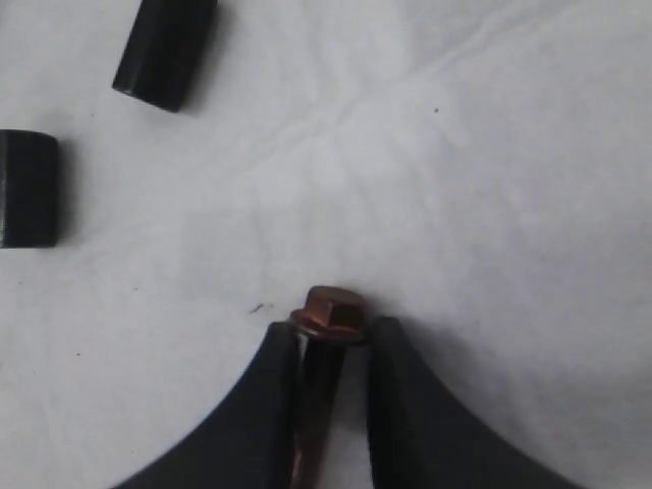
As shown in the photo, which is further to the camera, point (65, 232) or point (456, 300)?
point (65, 232)

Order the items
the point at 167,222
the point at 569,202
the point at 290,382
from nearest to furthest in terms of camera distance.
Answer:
the point at 290,382
the point at 569,202
the point at 167,222

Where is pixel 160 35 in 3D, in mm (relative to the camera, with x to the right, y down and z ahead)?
(-44, -49, 129)

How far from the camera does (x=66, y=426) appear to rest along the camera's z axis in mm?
148

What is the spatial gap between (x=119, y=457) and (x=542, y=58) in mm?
153

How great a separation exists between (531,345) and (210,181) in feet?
0.299

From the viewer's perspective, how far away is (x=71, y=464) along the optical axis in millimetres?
147

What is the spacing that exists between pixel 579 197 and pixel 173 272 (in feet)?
0.345

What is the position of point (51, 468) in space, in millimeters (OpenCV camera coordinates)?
(-83, 73, 149)

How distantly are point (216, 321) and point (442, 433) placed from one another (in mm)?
79

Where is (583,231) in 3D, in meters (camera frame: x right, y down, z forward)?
(0.056, 0.002, 0.111)

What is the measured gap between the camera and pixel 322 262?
0.127 m

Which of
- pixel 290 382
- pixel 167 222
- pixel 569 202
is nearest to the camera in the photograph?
pixel 290 382

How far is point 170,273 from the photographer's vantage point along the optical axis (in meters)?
0.140

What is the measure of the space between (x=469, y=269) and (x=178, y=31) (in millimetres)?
96

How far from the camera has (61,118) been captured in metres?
0.153

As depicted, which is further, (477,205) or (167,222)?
(167,222)

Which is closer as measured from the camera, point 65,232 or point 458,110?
point 458,110

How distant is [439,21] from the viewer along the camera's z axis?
121mm

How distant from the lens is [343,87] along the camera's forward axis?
0.128 meters

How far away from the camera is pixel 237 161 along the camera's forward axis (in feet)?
0.444

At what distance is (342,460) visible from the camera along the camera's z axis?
12.2 centimetres
